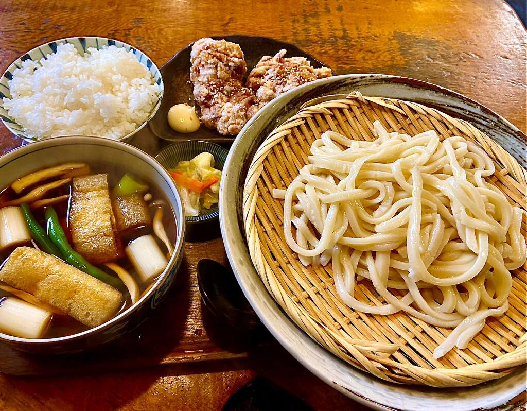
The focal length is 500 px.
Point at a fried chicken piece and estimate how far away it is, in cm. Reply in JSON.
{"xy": [221, 85], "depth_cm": 54.4}
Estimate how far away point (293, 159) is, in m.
0.436
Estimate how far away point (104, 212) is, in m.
0.389
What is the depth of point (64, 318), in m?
0.352
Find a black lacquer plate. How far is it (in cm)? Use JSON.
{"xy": [185, 86], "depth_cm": 56.2}
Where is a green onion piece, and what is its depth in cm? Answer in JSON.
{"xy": [73, 254], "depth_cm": 37.0}
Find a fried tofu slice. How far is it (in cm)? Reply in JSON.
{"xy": [92, 219], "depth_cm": 38.6}
